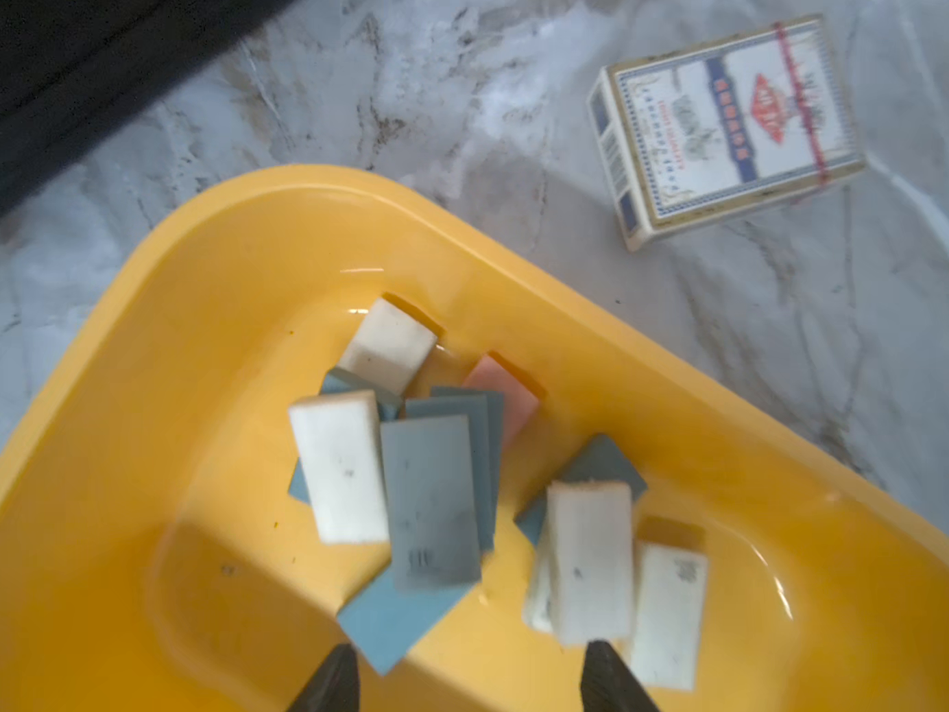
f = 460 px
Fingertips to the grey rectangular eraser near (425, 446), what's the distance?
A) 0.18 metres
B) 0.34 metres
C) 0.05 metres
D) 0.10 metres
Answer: C
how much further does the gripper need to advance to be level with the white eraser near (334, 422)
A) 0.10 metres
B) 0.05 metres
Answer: B
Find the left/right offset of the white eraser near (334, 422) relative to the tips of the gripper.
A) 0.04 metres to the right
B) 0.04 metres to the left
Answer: B
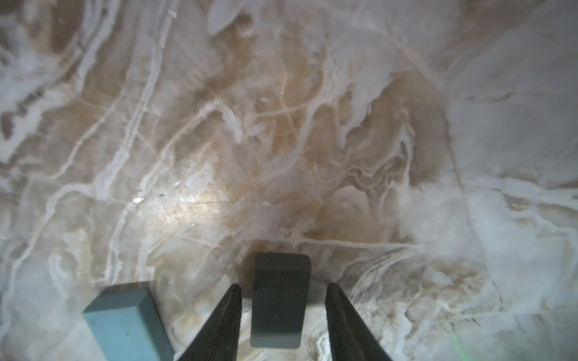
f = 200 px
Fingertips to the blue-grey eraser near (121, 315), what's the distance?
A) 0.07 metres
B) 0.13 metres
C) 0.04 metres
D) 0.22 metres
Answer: A
